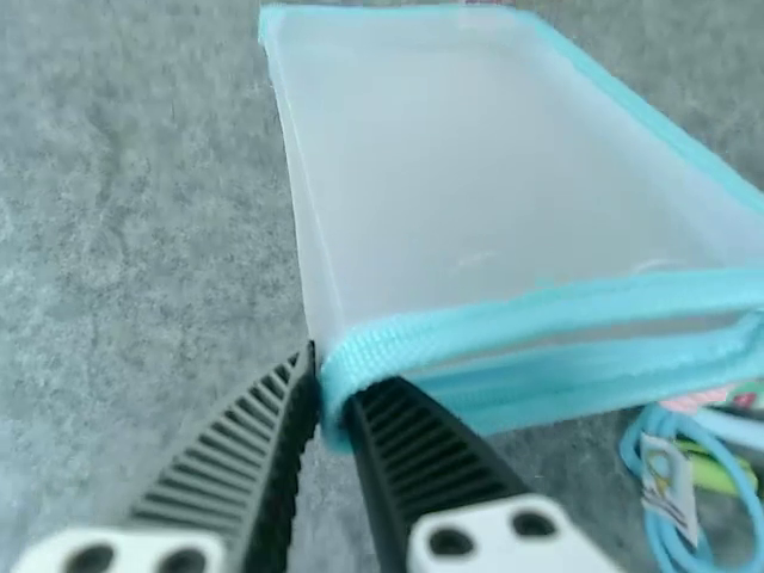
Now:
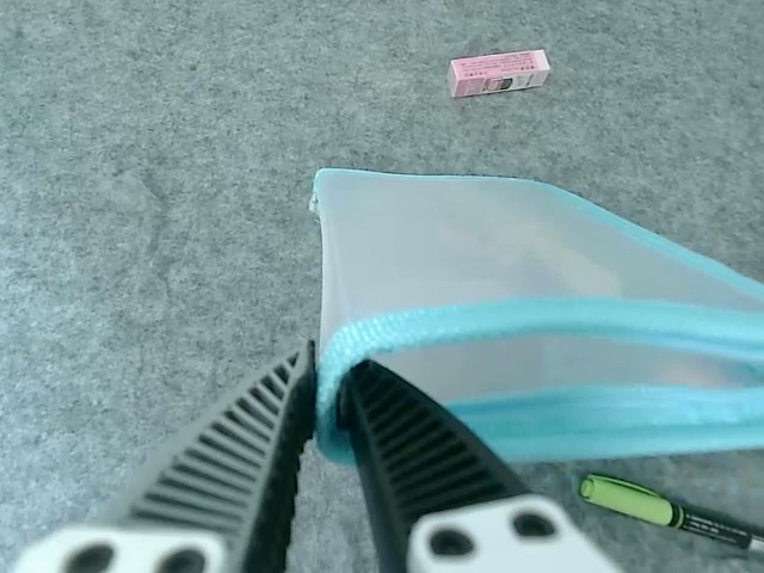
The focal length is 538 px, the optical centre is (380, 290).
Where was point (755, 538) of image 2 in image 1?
out of view
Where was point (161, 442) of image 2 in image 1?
[122, 427]
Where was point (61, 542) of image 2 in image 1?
on the gripper
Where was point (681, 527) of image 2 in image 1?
moved
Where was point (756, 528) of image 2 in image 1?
out of view
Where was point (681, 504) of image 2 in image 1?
moved
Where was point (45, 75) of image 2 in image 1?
out of view
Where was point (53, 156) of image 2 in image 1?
out of view
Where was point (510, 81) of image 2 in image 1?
out of view
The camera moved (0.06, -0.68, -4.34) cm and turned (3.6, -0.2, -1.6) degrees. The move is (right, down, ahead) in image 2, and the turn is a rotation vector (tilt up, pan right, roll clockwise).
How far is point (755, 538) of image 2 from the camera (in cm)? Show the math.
Same point in image 1: out of view, so can't triangulate
Depth ≈ 24.4 cm
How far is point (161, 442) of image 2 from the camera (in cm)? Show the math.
Same point in image 1: (122, 427)
Lens distortion: small
Without the rotation = (122, 427) rotated by (-3.6, 0.2, 1.6) degrees = (115, 456)
Disparity in x = 115 - 161 = -46 px
Pixels from centre = 115 - 380 = -265 px
Depth = (focal length × move right - pixels from centre × move ahead) / disparity = (538 × 0.06 - (-265) × (-4.34)) / (-46) = (32.28 - 1150.1) / (-46) = -1117.82 / (-46) = 24.3 cm
